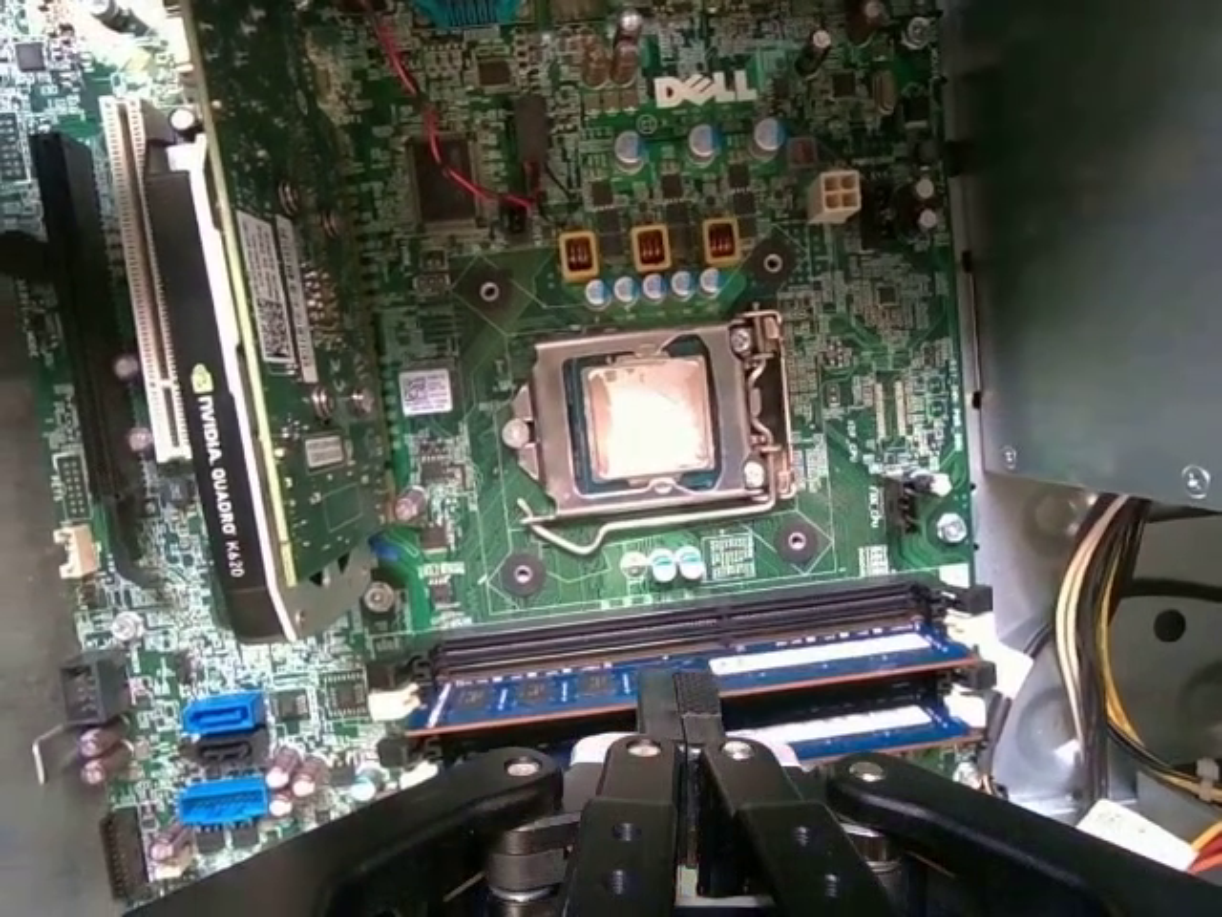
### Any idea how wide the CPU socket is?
0.072 metres

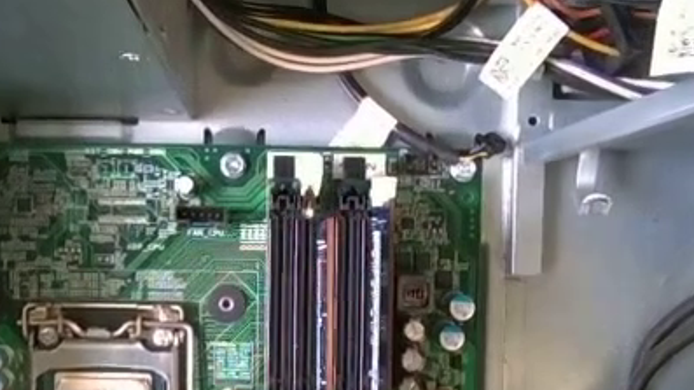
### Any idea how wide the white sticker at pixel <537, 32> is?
0.012 metres

